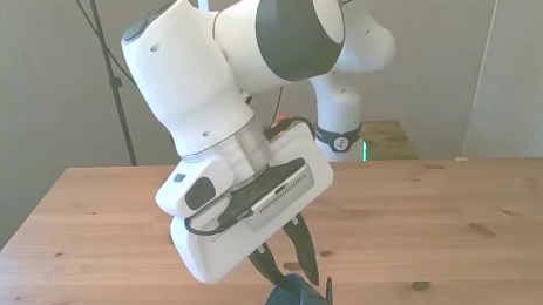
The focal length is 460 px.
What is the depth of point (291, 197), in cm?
51.2
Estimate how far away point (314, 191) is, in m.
0.53
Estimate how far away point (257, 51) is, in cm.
44.0
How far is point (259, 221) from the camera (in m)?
0.49
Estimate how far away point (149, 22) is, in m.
0.40
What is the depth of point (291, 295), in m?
0.54
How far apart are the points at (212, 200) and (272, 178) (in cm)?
8.2
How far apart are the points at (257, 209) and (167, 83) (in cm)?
16.0
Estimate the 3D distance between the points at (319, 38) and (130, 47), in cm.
17.0
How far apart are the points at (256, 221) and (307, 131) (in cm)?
12.3
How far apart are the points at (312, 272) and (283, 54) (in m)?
0.26
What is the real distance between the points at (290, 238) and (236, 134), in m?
0.16
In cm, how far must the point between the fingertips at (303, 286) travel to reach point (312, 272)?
2.3
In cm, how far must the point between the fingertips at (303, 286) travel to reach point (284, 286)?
3.7
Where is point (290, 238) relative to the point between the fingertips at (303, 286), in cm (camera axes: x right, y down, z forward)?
-1.6, -6.0, -1.9
